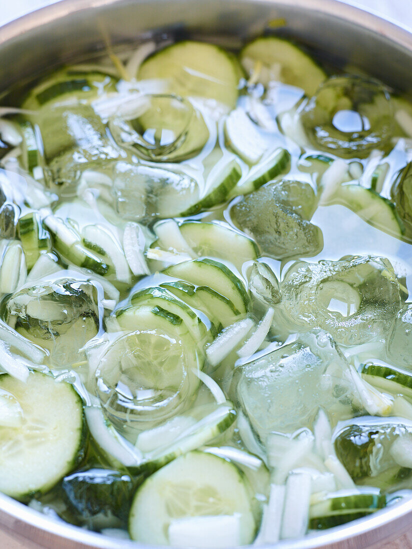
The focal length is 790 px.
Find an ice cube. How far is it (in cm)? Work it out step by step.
Pixel: (340, 298)
Edges: (275, 307), (399, 295)
Span in pixels = sqrt((399 - 275)^2 + (307 - 295)^2) = 125 px
Physical span ≈ 4.6 cm
Depth = focal length * physical span / span in pixels = 790 * 4.6 / 125 = 29.1 cm
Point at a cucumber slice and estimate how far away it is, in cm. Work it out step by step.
Pixel: (191, 498)
Edges: (131, 509), (248, 487)
Span in pixels = sqrt((248 - 131)^2 + (509 - 487)^2) = 119 px
Physical span ≈ 3.8 cm
Depth = focal length * physical span / span in pixels = 790 * 3.8 / 119 = 25.2 cm
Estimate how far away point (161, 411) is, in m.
0.269
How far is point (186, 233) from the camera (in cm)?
31.2
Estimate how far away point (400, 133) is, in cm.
36.2
